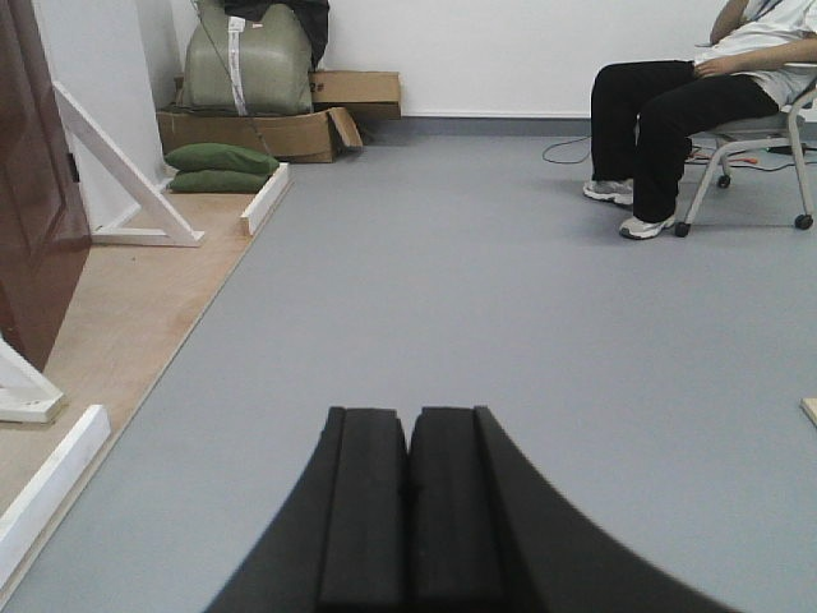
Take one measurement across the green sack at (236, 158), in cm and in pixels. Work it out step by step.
Actual size: about 47.2 cm
Opposite edges: (166, 155), (277, 160)
Apparent size = sqrt((277 - 166)^2 + (160 - 155)^2) = 111 px
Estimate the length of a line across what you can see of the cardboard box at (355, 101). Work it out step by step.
Actual size: about 23.8 cm
Opposite edges: (355, 72), (355, 119)
Apparent size = 119 - 72 = 47 px
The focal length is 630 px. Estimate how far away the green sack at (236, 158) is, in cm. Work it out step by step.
Depth = focal length * actual size / apparent size = 630 * 47.2 / 111 = 267.9 cm
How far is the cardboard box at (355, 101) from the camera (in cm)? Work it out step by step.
Depth = focal length * actual size / apparent size = 630 * 23.8 / 47 = 319.0 cm
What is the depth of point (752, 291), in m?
2.021
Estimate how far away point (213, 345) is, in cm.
176.7
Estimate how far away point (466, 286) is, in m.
2.064
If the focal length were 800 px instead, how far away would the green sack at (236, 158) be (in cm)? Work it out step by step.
Depth = focal length * actual size / apparent size = 800 * 47.2 / 111 = 340.2 cm
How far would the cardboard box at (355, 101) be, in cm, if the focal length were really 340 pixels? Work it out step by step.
Depth = focal length * actual size / apparent size = 340 * 23.8 / 47 = 172.2 cm
